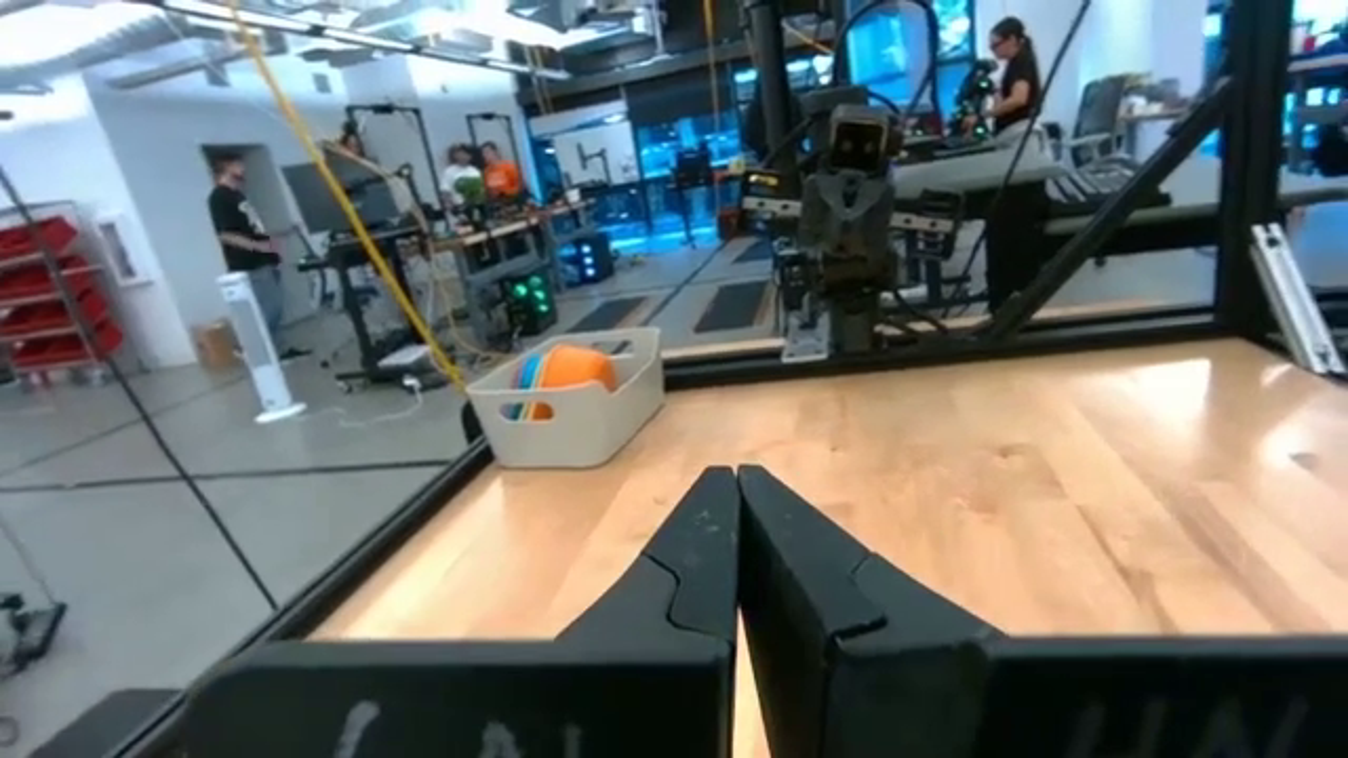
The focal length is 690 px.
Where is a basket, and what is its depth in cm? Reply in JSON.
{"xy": [573, 441], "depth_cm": 62.5}
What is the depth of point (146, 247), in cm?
506.1
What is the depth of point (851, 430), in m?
0.599
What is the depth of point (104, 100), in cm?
483.1
